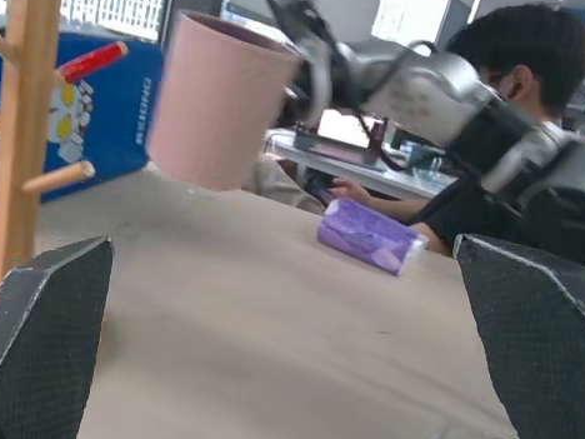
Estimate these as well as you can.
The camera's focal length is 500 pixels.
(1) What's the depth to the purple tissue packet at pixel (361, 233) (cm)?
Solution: 65.5cm.
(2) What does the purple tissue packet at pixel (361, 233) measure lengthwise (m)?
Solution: 0.124m.
